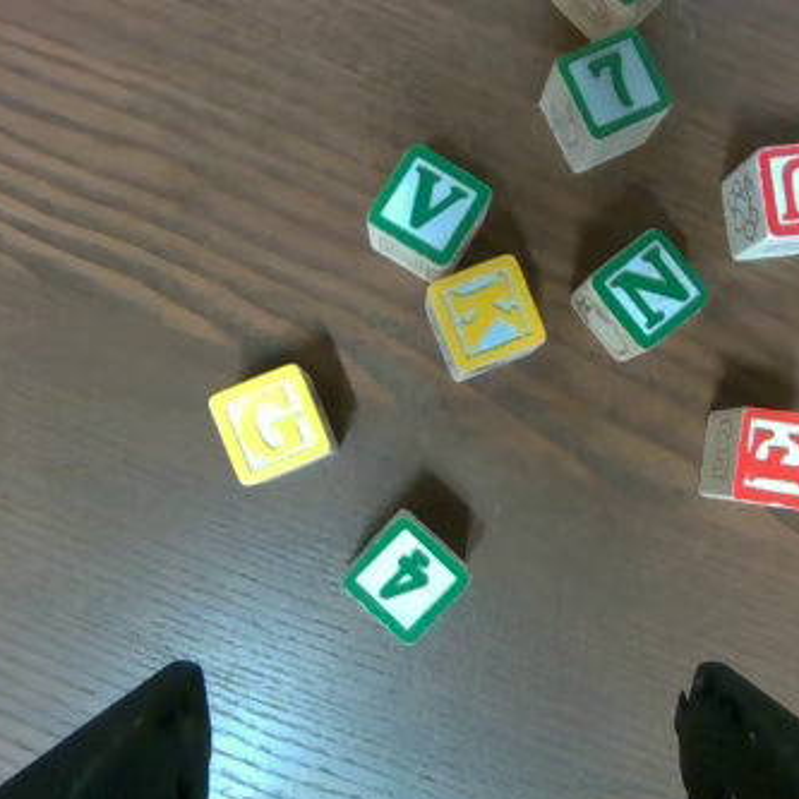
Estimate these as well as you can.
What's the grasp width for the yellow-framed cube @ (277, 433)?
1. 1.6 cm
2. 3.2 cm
2

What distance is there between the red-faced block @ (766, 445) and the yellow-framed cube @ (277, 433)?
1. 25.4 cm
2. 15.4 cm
2

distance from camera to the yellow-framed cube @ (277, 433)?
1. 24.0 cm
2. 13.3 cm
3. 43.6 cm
1

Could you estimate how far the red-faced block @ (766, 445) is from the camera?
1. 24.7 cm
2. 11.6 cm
1

